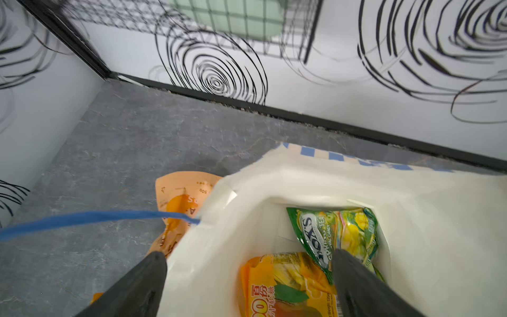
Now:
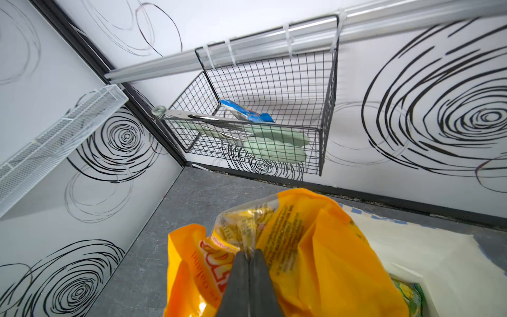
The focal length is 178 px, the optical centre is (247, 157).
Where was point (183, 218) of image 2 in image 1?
[108, 147]
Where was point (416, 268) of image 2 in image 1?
[379, 197]
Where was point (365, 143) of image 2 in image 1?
[351, 49]
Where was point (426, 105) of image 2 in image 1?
out of view
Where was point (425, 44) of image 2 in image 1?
out of view
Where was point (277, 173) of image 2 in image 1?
[235, 94]
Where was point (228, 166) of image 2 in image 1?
[170, 81]
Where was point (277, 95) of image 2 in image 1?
out of view
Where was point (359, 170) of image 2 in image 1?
[332, 92]
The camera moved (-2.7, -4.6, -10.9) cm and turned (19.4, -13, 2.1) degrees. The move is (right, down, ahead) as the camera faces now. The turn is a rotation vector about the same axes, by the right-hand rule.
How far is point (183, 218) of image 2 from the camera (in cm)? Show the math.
Same point in image 1: (108, 147)
Lens distortion: small
Without the rotation = (108, 147) rotated by (-19.4, 13, -2.1) degrees = (161, 210)
Shift in x = 161 - 183 = -22 px
Pixels from centre = 161 - 247 = -86 px
Depth = (focal length × move right - pixels from centre × move ahead) / shift = (178 × (-2.7) - (-86) × (-10.9)) / (-22) = (-480.6 - 937.4) / (-22) = -1418 / (-22) = 64.5 cm
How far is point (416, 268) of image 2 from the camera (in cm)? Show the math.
Same point in image 1: (379, 197)
Lens distortion: small, but non-square pixels can throw off triangulation
Depth by eye ≈ 29.2 cm
